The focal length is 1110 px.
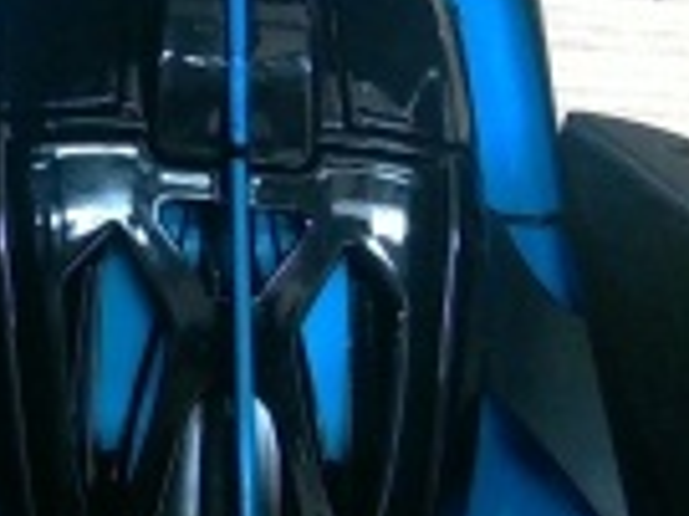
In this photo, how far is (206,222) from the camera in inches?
2.87

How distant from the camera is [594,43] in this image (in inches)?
5.89

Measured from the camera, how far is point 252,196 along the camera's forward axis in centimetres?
7.4

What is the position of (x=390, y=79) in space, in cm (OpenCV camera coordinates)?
(0.3, -1.3, 8.3)

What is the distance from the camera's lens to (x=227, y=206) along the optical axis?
2.90 inches

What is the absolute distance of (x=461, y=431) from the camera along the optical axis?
7.8 cm

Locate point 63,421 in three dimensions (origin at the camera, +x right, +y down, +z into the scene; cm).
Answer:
(-1.8, 1.0, 6.9)

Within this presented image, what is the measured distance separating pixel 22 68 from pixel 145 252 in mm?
16

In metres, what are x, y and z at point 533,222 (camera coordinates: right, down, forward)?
(0.014, -0.003, 0.091)

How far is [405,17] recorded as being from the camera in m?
0.09

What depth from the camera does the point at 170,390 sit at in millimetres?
71

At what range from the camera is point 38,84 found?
74 mm

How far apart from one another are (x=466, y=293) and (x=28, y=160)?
3.1 cm

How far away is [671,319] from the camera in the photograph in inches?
3.31
